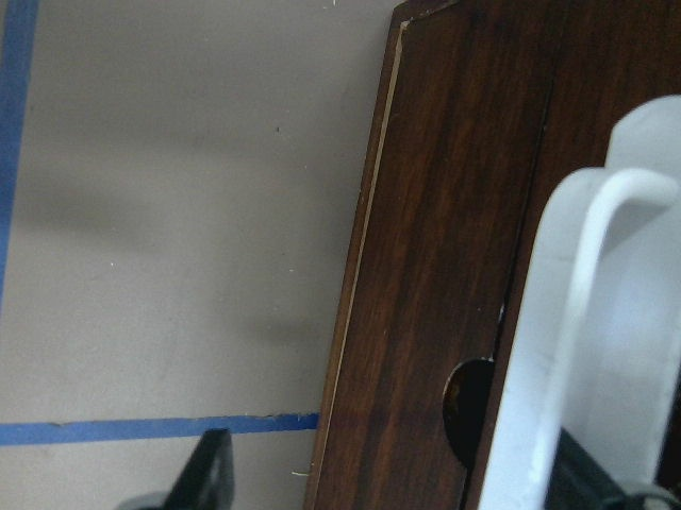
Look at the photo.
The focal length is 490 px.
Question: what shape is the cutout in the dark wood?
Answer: The visible part is rounded, like a half circle.

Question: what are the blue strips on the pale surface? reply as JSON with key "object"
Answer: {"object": "tape"}

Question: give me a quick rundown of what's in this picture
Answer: A close-up from above of a dark brown wooden piece with a white plastic-looking item over its right side, next to a pale surface marked with blue tape, with blurry dark gripper parts at the bottom edge.

Question: Is the spot at <596, 319> left or right of the gripper, and by how much?
Answer: right 54 millimetres

Question: in my own camera frame should I move up or down so I'm pointing straight at the spot at <596, 319>
Answer: up

